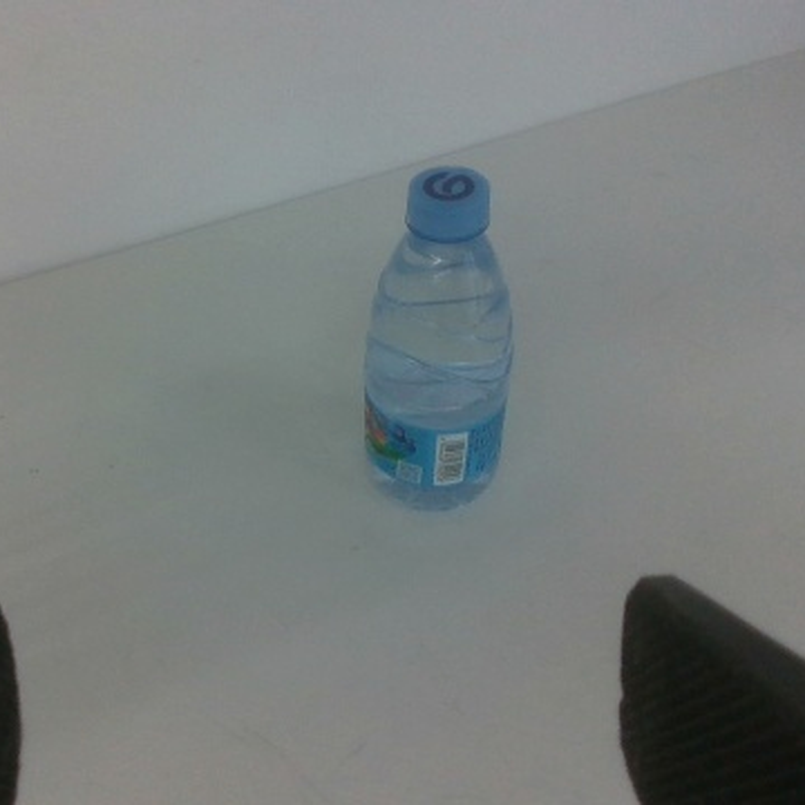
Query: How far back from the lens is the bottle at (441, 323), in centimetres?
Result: 39.4 centimetres
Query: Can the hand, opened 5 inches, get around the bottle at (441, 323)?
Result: yep
